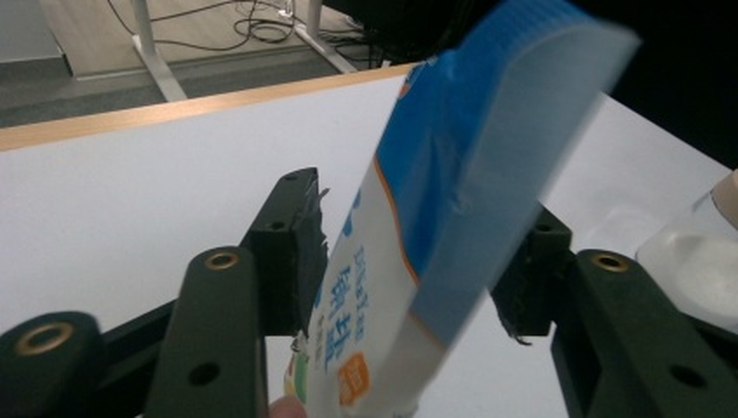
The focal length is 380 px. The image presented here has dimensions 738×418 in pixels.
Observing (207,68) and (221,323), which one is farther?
(207,68)

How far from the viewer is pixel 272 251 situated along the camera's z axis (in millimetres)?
80

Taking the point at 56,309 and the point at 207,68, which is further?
the point at 207,68

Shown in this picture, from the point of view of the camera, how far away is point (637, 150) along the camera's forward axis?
0.449 meters

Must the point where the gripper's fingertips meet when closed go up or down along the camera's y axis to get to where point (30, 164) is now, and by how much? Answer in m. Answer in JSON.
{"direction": "up", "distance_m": 0.025}

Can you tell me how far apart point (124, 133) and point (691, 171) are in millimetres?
590

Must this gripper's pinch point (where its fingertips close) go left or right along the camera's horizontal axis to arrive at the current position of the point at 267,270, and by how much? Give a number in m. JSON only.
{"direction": "left", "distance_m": 0.027}

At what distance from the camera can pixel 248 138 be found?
314 millimetres

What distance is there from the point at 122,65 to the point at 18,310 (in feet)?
5.203

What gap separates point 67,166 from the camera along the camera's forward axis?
0.253 metres

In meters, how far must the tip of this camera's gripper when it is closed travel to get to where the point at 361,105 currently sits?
0.296

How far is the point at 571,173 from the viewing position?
385 mm

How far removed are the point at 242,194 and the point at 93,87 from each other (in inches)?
55.78

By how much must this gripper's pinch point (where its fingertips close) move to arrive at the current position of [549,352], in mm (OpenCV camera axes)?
(109, 95, 129)

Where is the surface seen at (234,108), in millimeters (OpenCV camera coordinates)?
(-121, -90, 338)

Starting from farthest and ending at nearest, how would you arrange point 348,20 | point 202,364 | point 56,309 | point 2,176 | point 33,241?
point 348,20 > point 2,176 > point 33,241 > point 56,309 > point 202,364

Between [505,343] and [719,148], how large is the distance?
1129 millimetres

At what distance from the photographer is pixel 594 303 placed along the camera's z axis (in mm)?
65

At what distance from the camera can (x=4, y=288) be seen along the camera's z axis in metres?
0.193

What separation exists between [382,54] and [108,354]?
6.949 ft

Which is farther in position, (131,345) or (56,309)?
(56,309)

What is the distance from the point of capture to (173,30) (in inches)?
67.07

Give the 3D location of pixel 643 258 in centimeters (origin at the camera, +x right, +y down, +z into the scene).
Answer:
(22.2, 4.0, 30.4)

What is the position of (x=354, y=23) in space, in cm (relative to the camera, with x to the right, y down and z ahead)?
(-8.7, -108.1, 218.9)

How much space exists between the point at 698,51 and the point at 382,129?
3.472ft

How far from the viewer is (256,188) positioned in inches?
10.92

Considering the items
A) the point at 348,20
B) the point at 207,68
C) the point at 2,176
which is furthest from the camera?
the point at 348,20
